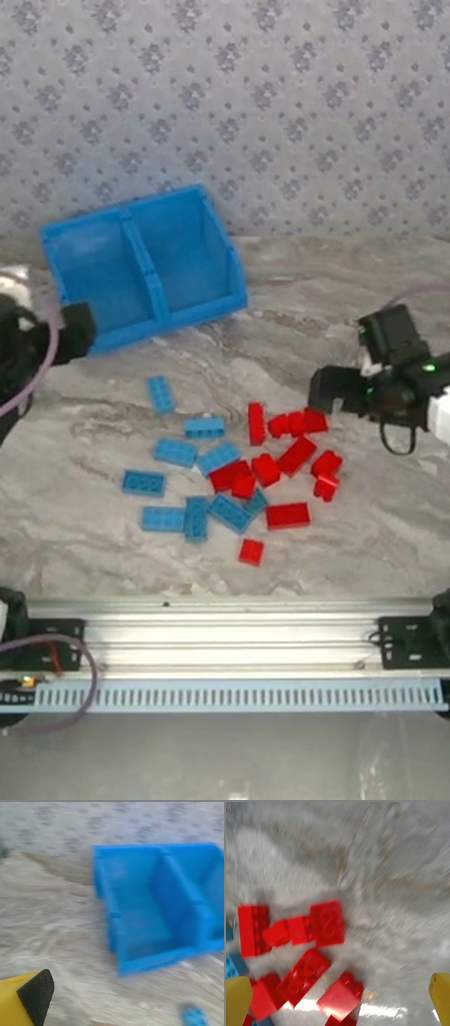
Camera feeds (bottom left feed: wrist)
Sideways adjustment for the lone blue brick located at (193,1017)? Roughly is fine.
9 centimetres right
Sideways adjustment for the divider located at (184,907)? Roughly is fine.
8 centimetres right
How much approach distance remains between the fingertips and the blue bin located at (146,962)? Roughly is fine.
17 centimetres
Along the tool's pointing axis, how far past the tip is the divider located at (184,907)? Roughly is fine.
25 centimetres
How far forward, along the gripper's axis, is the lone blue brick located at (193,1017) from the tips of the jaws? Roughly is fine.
13 centimetres
